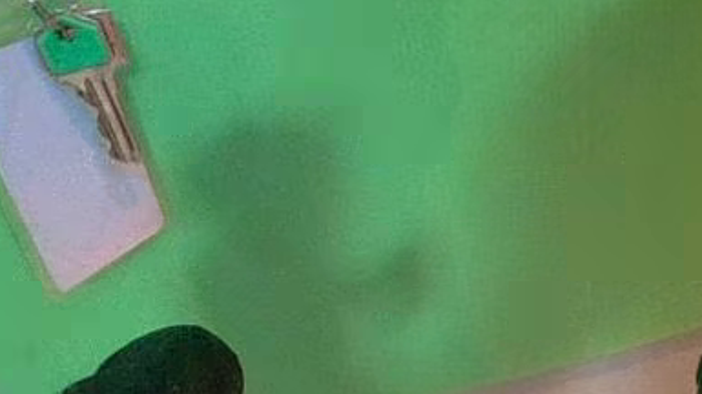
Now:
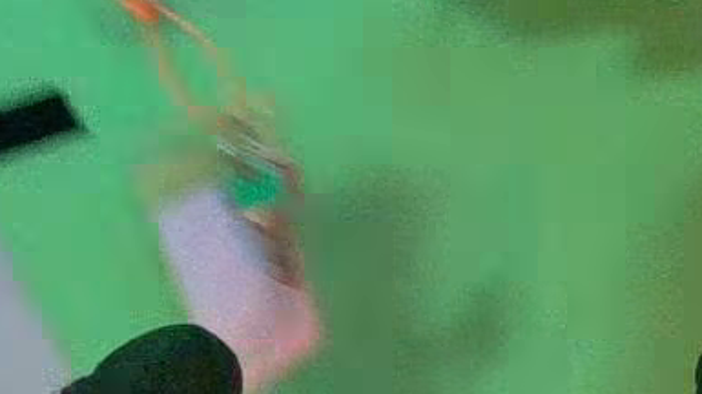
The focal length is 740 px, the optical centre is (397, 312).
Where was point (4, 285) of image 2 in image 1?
out of view
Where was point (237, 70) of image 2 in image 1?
out of view
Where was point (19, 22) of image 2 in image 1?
out of view
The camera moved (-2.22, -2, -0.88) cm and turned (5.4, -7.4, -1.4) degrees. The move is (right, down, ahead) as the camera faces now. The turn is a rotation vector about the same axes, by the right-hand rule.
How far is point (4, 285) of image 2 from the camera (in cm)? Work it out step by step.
Same point in image 1: out of view, so can't triangulate
Depth by eye ≈ 28.9 cm
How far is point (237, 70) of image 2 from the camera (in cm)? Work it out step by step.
Same point in image 1: out of view, so can't triangulate
Depth by eye ≈ 25.2 cm
